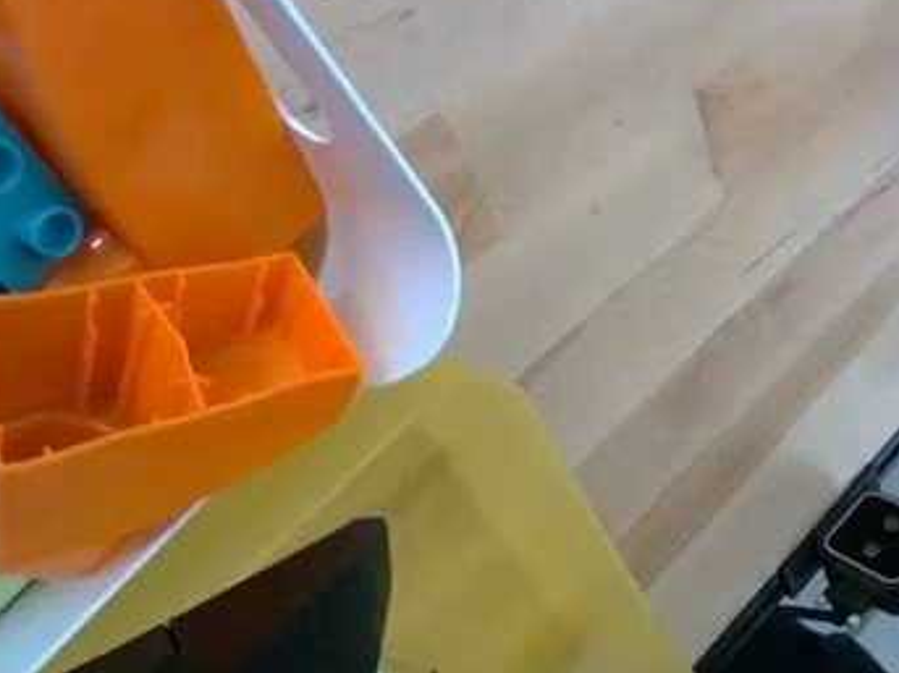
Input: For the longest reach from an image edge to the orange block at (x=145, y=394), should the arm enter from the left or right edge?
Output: Right
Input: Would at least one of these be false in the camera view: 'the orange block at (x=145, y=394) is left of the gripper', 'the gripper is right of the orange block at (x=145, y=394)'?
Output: No
